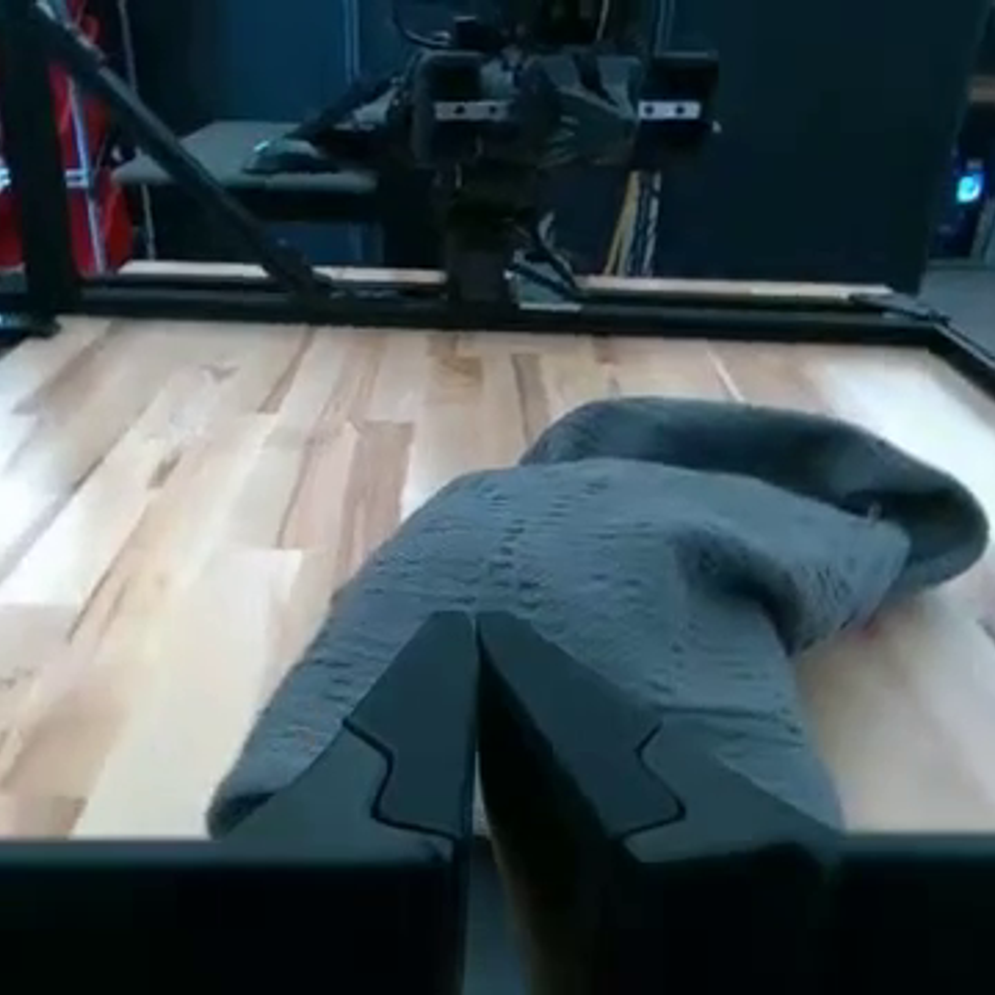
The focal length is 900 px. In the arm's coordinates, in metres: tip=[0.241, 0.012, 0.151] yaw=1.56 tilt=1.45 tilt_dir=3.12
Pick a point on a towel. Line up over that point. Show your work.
Towel: at (620, 592)
Spot straight below the gripper: below the image
Offset right in the image ≈ 0.059 m
Offset up in the image ≈ 0.136 m
Image right, in the arm's axes = (cos(yaw), sin(yaw)) = (cos(1.56), sin(1.56)) = (0.011, 1.000)
Image up, in the arm's axes = (-sin(yaw), cos(yaw)) = (-1.000, 0.011)
Move = offset right × image right + offset up × image up = 0.059 × (0.011, 1.000) + 0.136 × (-1.000, 0.011) = (-0.135, 0.060) m
Goal = tip + move = (0.241, 0.012) + (-0.135, 0.060) = (0.106, 0.072) m
Distance to move = √((-0.135)² + 0.060²) = 0.148 m
Lined up already (within 0.02 m)? 0.148 ≥ 0.02, so no
